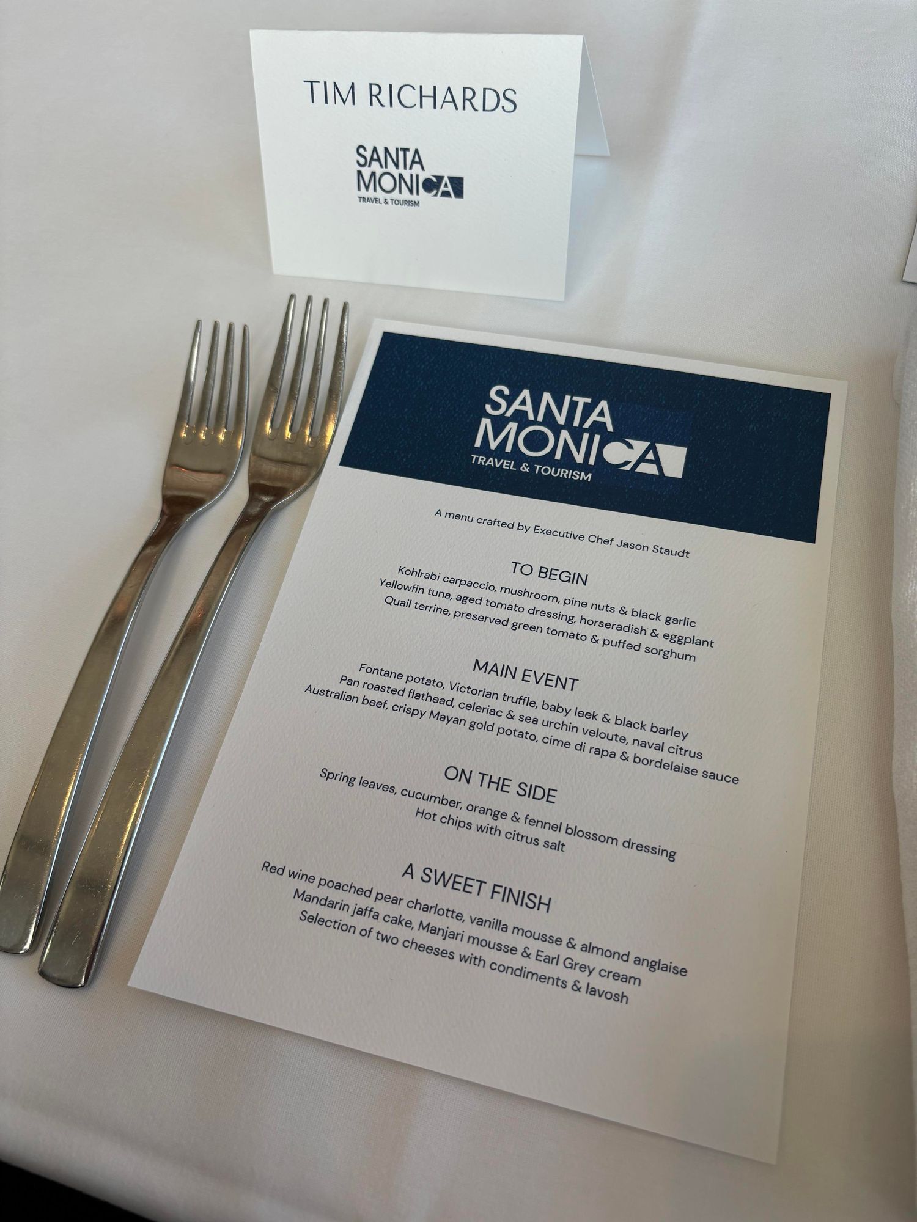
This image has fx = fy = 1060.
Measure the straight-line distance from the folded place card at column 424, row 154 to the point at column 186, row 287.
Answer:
0.093 m.
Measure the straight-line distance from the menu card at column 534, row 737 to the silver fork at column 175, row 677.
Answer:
0.094 m.
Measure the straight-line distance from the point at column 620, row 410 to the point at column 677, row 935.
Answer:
0.147 m.
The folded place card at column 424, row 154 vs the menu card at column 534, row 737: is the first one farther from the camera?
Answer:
Yes.
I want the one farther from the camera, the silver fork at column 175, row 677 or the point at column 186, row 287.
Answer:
The point at column 186, row 287.
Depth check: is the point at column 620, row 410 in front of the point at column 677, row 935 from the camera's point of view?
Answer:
No.
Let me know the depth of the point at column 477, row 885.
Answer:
0.247 m.
